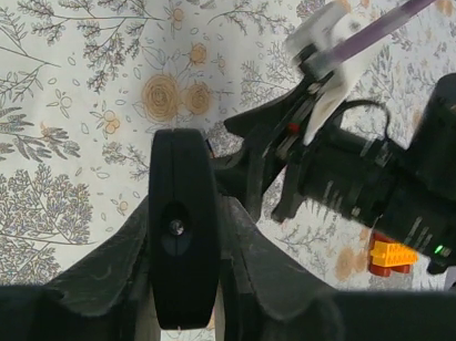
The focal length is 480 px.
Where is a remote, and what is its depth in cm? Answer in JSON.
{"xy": [181, 208], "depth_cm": 9.4}
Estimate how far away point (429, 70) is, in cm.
74.9
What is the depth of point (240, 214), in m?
0.12
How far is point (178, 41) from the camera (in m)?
0.40
